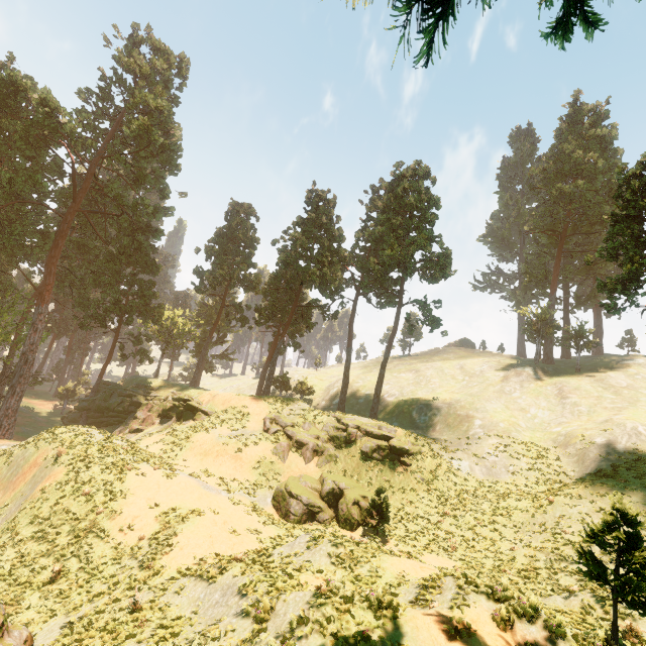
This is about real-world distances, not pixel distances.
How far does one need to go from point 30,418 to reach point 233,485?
3757cm

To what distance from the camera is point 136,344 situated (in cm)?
4531

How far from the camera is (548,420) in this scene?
35719 mm

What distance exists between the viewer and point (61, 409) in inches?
2133

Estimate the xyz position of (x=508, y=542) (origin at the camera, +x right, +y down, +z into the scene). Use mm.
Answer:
(12105, 14348, 21109)

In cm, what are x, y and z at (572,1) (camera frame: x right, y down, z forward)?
(707, -910, 914)

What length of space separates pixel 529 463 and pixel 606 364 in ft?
102

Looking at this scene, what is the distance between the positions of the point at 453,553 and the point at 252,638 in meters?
17.0

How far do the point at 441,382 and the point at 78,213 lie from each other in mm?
57860

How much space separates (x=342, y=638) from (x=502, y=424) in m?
33.3

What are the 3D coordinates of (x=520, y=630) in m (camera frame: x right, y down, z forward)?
(5.26, 8.18, 8.60)

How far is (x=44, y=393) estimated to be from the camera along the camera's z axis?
6012cm

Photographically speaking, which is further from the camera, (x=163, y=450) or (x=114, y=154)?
(x=114, y=154)

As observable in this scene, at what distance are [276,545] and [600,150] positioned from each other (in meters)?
72.6

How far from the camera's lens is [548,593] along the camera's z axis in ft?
52.5

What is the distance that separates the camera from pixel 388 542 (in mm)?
22391

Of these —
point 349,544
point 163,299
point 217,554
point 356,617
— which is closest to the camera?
point 356,617

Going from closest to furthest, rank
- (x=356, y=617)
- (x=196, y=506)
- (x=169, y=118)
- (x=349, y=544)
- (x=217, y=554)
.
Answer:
(x=356, y=617)
(x=349, y=544)
(x=217, y=554)
(x=196, y=506)
(x=169, y=118)

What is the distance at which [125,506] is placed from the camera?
19375mm

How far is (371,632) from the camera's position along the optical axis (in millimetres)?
8344

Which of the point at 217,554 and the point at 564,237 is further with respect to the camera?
the point at 564,237

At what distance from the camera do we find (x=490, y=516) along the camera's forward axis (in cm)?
2355

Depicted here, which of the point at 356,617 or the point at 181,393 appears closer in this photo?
the point at 356,617
